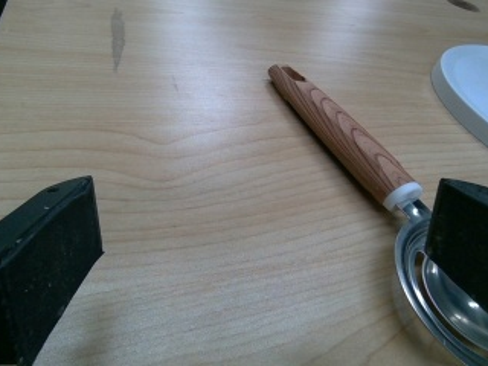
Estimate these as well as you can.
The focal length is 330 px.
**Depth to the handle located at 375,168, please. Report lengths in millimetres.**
158 millimetres.

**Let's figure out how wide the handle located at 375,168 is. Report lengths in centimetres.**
2.0 centimetres.

